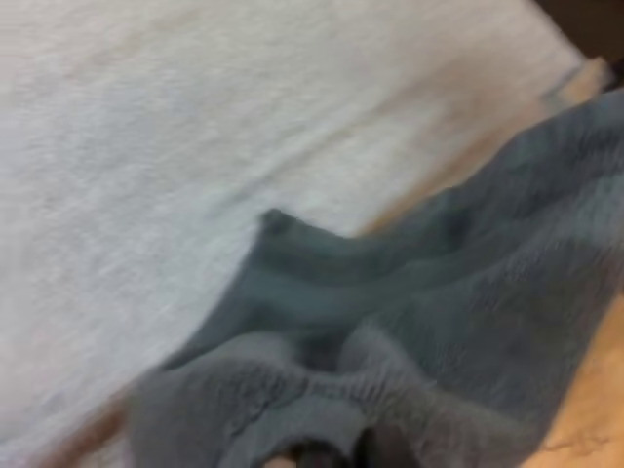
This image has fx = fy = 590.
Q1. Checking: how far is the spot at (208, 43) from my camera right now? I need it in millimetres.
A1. 416 mm, roughly.

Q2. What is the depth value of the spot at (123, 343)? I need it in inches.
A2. Looks like 13.5 in.

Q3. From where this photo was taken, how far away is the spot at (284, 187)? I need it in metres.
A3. Somewhere near 0.412 m.

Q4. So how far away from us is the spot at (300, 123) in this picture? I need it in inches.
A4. I'd estimate 17.0 in.

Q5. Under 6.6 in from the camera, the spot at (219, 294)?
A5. No.

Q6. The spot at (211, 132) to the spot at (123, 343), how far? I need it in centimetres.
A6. Approximately 14.9 cm.

